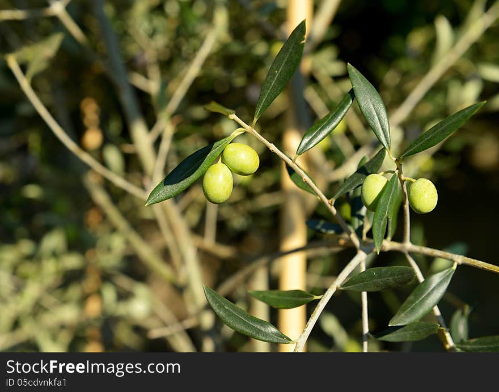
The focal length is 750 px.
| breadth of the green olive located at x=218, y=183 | 15 mm |
